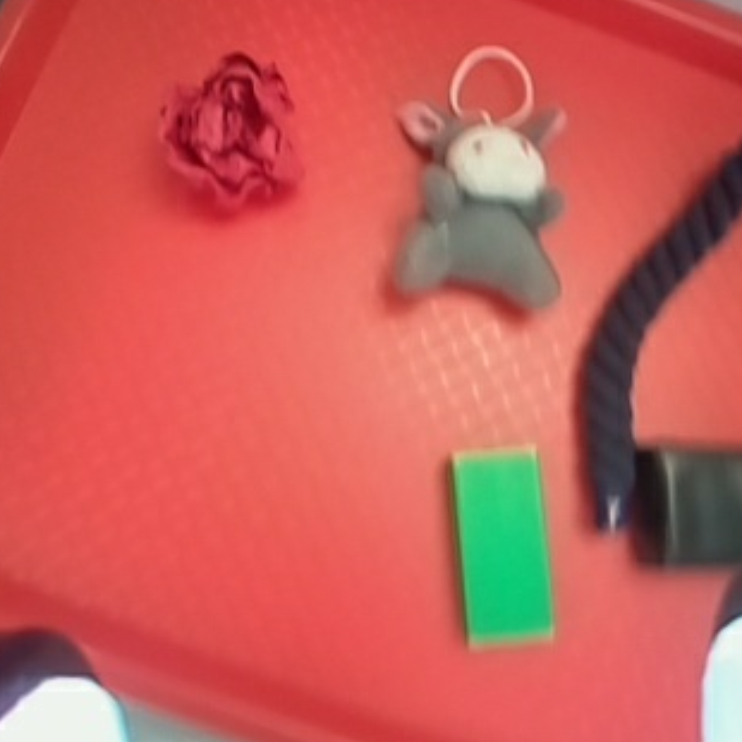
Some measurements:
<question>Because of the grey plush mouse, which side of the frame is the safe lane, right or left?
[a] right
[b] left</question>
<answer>b</answer>
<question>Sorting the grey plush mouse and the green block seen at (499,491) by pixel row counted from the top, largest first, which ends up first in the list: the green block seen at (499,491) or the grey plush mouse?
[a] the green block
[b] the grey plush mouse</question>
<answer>a</answer>
